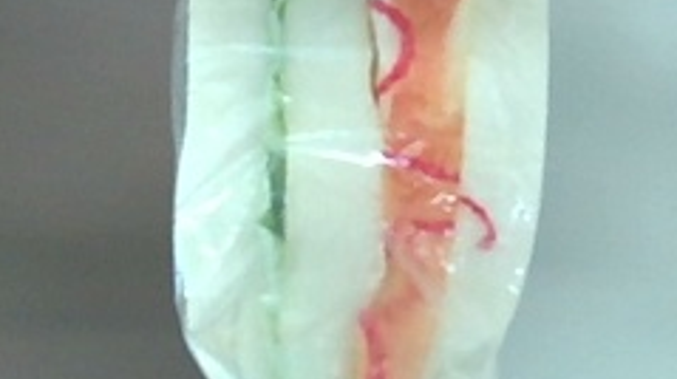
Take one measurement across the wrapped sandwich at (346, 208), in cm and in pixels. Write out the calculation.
True size ≈ 4.5 cm
Edges: (177, 203), (536, 214)
Size in pixels = √((536 - 177)² + (214 - 203)²) = 359 px
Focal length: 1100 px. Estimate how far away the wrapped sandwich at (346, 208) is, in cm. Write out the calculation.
Depth = focal length × true size / size in pixels = 1100 × 4.5 / 359 = 13.8 cm
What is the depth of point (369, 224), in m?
0.135
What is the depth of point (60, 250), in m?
0.305
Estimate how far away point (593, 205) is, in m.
0.300
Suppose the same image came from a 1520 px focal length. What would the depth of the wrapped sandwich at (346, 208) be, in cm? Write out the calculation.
Depth = focal length × true size / size in pixels = 1520 × 4.5 / 359 = 19.1 cm
